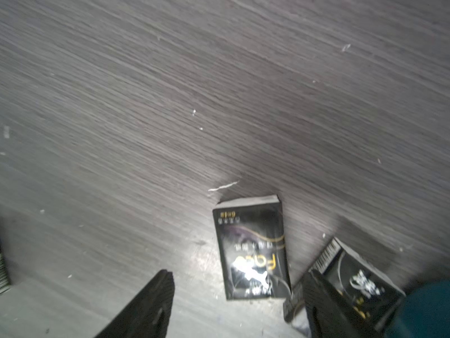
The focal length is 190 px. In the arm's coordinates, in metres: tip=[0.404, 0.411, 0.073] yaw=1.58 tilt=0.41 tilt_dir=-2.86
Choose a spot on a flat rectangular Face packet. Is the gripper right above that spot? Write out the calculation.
Flat rectangular Face packet: pixel (252, 248)
Going straight down, the gripper lands at: (249, 248)
Offset right in the picture ≈ 0.002 m
Offset up in the picture ≈ 0.000 m
Picture right, in the arm's axes = (cos(yaw), sin(yaw)) = (cos(1.58), sin(1.58)) = (-0.009, 1.000)
Picture up, in the arm's axes = (-sin(yaw), cos(yaw)) = (-1.000, -0.009)
Move = offset right · picture right + offset up · picture up = 0.002 · (-0.009, 1.000) + 0.000 · (-1.000, -0.009) = (0.000, 0.002) m
Target = tip + move = (0.404, 0.411) + (0.000, 0.002) = (0.404, 0.413) m
Distance to move = √(0.000² + 0.002²) = 0.002 m
Lined up (within 0.02 m)? 0.002 < 0.02, so yes
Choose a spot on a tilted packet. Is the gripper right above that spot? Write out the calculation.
Tilted packet: pixel (353, 281)
Going straight down, the gripper lands at: (249, 248)
Offset right in the picture ≈ 0.069 m
Offset up in the picture ≈ -0.018 m
Picture right, in the arm's axes = (cos(yaw), sin(yaw)) = (cos(1.58), sin(1.58)) = (-0.009, 1.000)
Picture up, in the arm's axes = (-sin(yaw), cos(yaw)) = (-1.000, -0.009)
Move = offset right · picture right + offset up · picture up = 0.069 · (-0.009, 1.000) + (-0.018) · (-1.000, -0.009) = (0.017, 0.069) m
Target = tip + move = (0.404, 0.411) + (0.017, 0.069) = (0.421, 0.480) m
Distance to move = √(0.017² + 0.069²) = 0.071 m
Lined up (within 0.02 m)? 0.071 ≥ 0.02, so no
